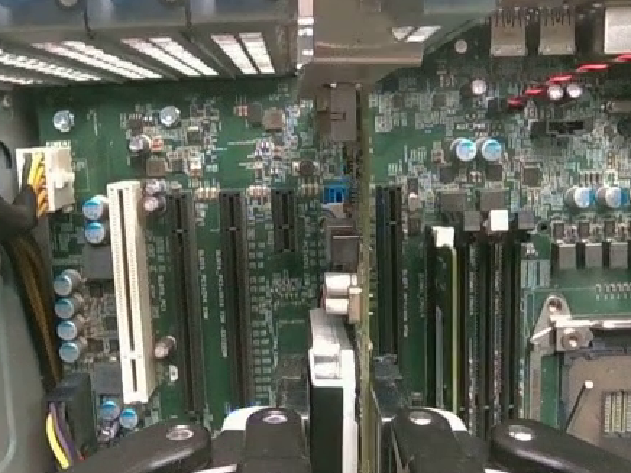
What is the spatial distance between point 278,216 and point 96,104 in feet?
0.273

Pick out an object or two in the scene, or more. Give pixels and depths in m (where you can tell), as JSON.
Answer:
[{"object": "gpu", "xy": [332, 337]}, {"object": "motherboard", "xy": [248, 265], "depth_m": 0.228}]

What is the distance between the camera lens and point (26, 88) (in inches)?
8.44

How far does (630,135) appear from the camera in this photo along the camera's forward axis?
224 mm

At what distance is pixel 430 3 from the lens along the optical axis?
0.111m

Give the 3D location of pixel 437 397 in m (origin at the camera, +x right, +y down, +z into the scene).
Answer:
(0.050, 0.065, 0.236)

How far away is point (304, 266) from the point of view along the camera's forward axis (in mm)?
231

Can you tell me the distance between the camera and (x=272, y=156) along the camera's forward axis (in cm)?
22.2

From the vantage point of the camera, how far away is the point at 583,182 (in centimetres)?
22.8

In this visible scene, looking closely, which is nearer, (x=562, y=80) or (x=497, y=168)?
(x=562, y=80)

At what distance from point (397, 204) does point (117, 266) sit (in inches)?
4.27

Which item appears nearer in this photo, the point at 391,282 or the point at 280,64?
the point at 280,64

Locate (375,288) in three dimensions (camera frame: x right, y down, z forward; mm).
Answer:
(24, 21, 231)

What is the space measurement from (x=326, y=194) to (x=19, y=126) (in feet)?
0.403

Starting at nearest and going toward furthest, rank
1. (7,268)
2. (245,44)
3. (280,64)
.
1. (245,44)
2. (280,64)
3. (7,268)

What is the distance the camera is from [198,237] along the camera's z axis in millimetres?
227

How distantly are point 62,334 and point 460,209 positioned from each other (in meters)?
0.164

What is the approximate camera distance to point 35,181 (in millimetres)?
192
